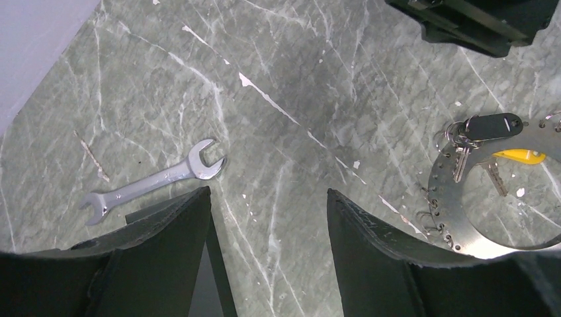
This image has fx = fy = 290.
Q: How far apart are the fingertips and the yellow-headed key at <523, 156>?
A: Roughly 24.5 centimeters.
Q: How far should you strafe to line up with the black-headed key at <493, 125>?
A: Roughly 19.1 centimeters to the right.
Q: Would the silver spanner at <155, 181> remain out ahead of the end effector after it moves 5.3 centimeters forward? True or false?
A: True.
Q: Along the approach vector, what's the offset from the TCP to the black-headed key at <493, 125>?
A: Approximately 10.1 centimeters.
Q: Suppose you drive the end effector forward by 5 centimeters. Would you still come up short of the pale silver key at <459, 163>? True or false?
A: True.
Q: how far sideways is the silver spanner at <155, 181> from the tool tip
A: 15.0 centimeters to the left.
